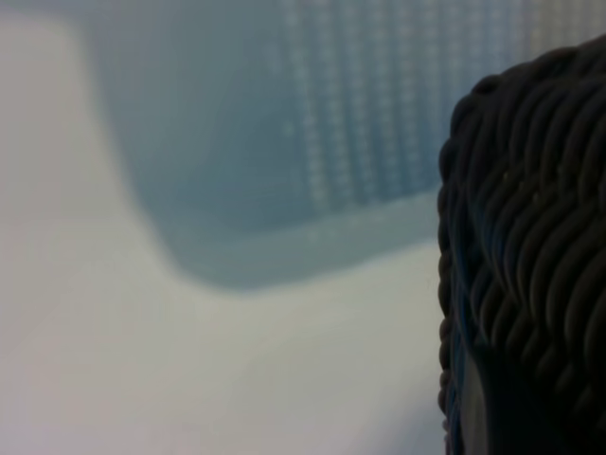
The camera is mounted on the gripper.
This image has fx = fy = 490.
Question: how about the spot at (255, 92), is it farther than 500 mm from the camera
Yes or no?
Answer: no

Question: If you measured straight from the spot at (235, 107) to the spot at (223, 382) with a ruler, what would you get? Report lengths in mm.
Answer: 135

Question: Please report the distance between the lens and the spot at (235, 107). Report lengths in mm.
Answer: 189

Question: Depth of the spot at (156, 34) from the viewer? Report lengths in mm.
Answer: 165

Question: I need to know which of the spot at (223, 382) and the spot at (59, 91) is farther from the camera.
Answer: spot at (223, 382)

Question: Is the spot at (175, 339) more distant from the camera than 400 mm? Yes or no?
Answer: no

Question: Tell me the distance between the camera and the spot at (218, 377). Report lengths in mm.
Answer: 238

